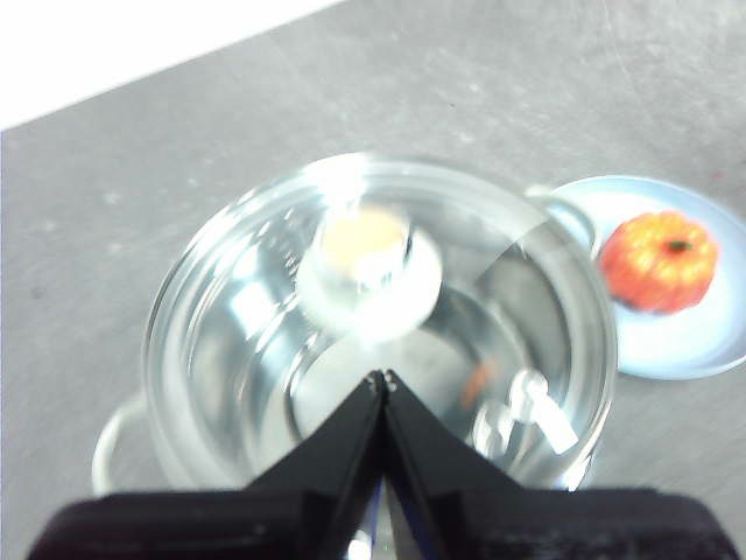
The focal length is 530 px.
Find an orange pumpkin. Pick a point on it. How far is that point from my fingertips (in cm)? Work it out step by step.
Where the fingertips would meet: at (381, 387), depth: about 13.3 cm
Orange pumpkin: at (659, 259), depth: about 37.5 cm
Ahead = object depth - fingertip depth = 37.5 - 13.3 = 24.2 cm
Right of the fingertips: about 19.5 cm
Down from the fingertips: about -4.2 cm
Straight-line distance = sqrt(ahead^2 + right^2 + down^2) = sqrt(24.2^2 + 19.5^2 + (-4.2)^2) = 31.4 cm
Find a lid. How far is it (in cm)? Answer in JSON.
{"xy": [364, 263], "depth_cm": 22.5}
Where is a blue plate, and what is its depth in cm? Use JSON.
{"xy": [692, 343], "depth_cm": 39.7}
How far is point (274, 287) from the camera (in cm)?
34.3
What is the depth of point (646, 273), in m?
0.378
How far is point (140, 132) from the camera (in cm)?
61.2
